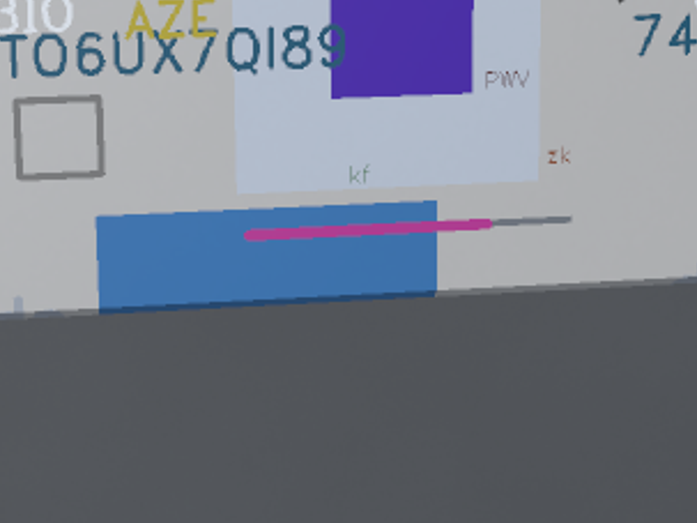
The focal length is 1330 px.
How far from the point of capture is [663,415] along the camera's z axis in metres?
0.23

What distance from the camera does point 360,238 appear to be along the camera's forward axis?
0.14 metres

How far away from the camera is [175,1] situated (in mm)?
131

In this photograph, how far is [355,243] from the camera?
14.0 centimetres

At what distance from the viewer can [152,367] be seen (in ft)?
0.68

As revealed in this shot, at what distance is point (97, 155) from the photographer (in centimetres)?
13.1
